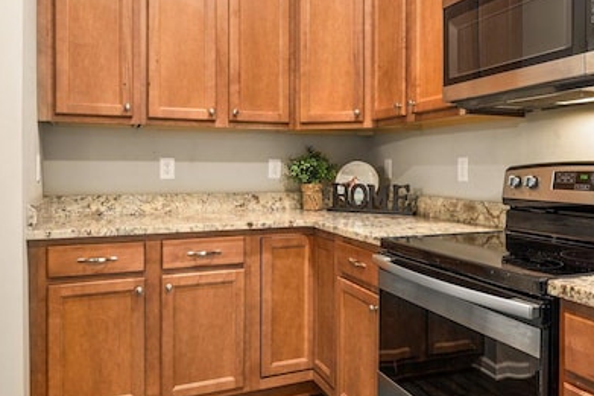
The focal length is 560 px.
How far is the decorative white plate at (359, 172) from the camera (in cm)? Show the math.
Edges: (336, 175), (379, 180)
Actual size ≈ 25.5 cm
Size in the image = √((379 - 336)² + (180 - 175)²) = 43 px
Depth = focal length · actual size / size in the image = 560 · 25.5 / 43 = 332.1 cm
